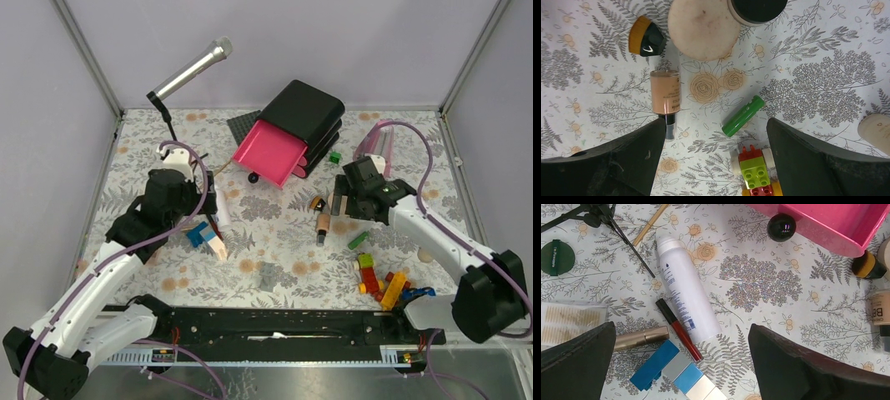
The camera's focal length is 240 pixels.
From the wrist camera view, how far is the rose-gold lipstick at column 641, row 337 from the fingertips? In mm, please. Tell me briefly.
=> Approximately 188 mm.
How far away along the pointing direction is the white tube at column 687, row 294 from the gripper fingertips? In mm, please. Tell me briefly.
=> About 128 mm.
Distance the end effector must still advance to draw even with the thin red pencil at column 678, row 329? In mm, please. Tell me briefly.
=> Estimated 105 mm.
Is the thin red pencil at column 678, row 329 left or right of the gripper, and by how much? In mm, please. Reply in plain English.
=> 6 mm left to line up with the thin red pencil at column 678, row 329.
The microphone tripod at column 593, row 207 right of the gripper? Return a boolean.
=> false
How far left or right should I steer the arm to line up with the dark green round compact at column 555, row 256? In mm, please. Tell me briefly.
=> About 182 mm left.
